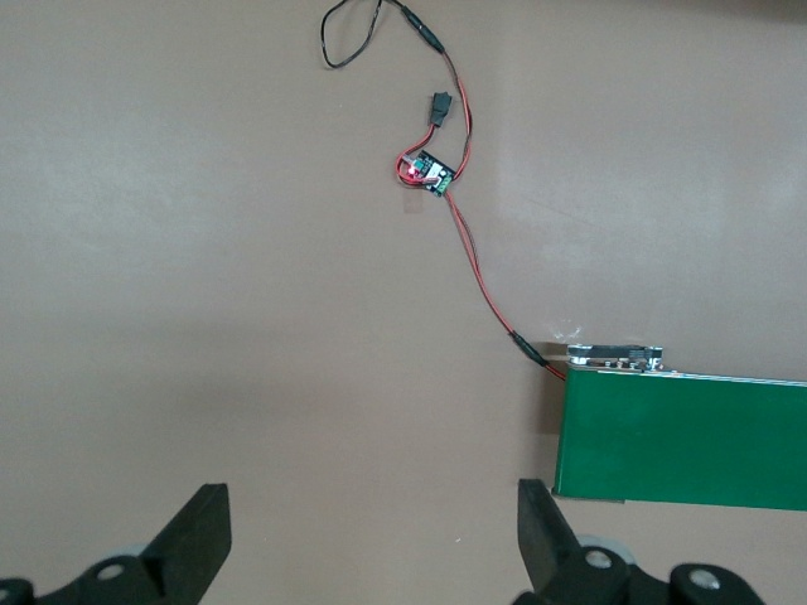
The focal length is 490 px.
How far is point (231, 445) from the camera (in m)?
0.616
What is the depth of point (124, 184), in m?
0.582
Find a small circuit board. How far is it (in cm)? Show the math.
Pixel: (433, 170)
Edge pixels: (414, 162), (447, 185)
Apparent span = sqrt((447 - 414)^2 + (185 - 162)^2) = 40 px
Real span: about 4.8 cm
Distance from the camera = focal length * real span / apparent span = 490 * 4.8 / 40 = 58.8 cm
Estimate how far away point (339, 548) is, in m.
0.633
